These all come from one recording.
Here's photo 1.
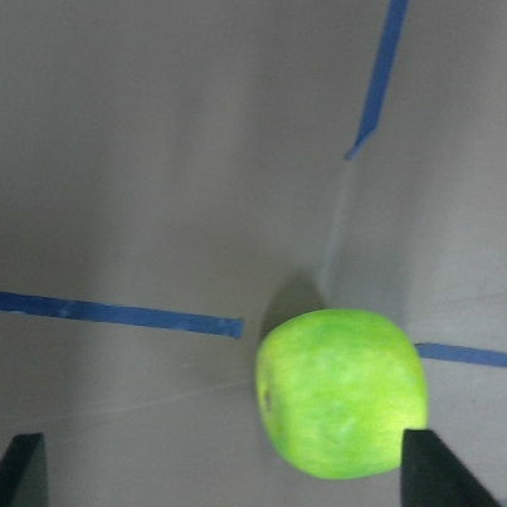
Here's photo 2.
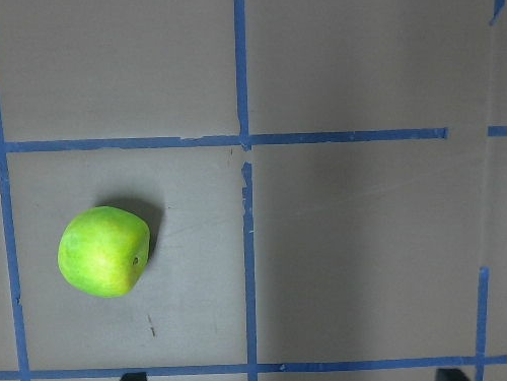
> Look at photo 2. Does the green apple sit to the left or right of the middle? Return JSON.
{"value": "left"}
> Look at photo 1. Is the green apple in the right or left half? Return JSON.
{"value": "right"}
